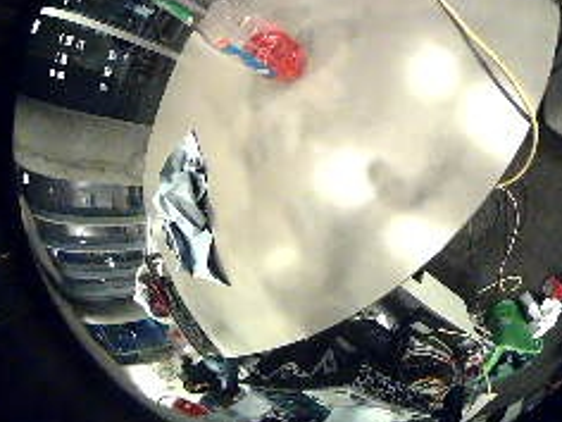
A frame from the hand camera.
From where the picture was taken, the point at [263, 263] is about 31 cm away.
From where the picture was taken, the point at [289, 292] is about 29 cm away.
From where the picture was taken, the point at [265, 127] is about 26 cm away.
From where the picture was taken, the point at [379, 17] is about 11 cm away.
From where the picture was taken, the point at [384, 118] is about 14 cm away.
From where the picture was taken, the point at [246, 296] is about 37 cm away.
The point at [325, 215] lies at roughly 22 cm from the camera.
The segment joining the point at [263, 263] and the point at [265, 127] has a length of 21 cm.
